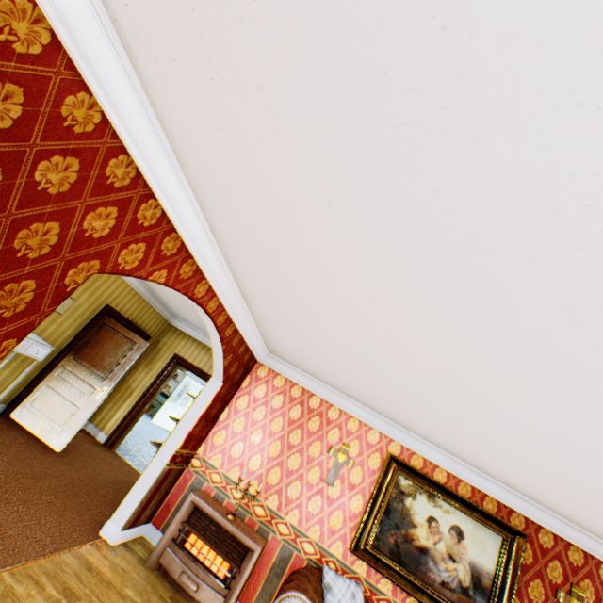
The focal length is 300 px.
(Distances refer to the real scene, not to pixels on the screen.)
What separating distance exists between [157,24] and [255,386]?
485cm

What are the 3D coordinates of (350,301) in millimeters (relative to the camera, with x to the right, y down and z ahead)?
(387, 4, 2402)

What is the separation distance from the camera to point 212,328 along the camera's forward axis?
3881 millimetres

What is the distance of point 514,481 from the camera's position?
3932mm

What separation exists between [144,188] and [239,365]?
11.0 feet

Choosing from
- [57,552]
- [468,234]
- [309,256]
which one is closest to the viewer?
[468,234]

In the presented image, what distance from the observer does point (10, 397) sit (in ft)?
17.0

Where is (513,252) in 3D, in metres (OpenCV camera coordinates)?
(0.91, -0.21, 1.29)

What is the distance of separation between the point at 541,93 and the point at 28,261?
2368mm

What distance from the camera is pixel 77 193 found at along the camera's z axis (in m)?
1.74

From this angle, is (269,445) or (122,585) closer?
(122,585)

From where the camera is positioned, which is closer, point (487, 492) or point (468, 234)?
point (468, 234)

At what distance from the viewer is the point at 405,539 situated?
4152 mm

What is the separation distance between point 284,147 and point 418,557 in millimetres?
5190

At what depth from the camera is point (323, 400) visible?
5141 millimetres

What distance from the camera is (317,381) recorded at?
5184mm

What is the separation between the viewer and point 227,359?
4.41 metres

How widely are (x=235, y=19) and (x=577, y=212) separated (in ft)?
4.66

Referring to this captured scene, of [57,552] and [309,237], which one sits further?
[57,552]

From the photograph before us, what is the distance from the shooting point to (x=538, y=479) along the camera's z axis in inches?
133

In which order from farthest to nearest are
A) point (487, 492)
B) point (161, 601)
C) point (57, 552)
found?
point (487, 492)
point (161, 601)
point (57, 552)

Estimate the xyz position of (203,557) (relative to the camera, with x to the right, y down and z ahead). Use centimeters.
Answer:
(-129, 336, 396)

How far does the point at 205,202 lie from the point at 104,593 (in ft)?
13.0
